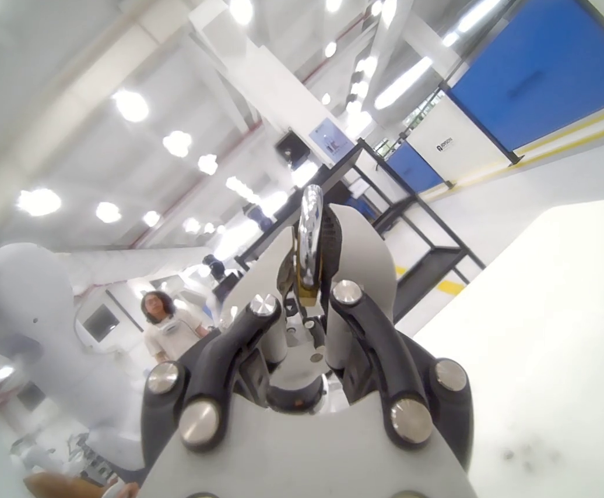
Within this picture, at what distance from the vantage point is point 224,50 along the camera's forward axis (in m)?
2.375

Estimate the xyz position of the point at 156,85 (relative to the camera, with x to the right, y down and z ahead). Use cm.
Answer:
(-139.3, -155.6, 260.7)

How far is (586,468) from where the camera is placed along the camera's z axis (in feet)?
0.679

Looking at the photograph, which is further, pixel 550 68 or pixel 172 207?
pixel 172 207

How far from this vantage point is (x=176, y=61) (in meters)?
2.547

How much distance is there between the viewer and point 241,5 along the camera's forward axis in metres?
2.381

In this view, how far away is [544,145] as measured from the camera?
2365 mm

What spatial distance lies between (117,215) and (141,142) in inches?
44.77

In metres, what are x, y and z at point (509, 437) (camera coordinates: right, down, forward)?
(0.221, 0.203, 0.283)

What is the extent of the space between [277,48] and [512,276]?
144.68 inches

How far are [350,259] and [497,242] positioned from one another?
7.684 ft

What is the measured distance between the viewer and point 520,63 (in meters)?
1.983

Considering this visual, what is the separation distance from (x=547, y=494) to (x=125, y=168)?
3.846 m

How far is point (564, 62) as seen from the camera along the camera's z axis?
171.6 centimetres

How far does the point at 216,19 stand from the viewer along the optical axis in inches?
82.16

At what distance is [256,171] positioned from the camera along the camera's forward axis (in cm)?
495.7

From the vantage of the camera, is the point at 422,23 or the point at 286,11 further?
the point at 422,23

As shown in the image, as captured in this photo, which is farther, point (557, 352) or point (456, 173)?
point (456, 173)

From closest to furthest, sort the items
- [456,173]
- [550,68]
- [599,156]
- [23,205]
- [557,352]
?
[557,352] < [599,156] < [550,68] < [23,205] < [456,173]

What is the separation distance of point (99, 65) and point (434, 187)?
4051mm

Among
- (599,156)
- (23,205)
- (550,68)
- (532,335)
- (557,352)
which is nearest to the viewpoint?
(557,352)

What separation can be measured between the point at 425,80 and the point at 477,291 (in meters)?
5.005

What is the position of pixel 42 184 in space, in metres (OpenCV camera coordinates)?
(-2.350, -0.574, 2.502)
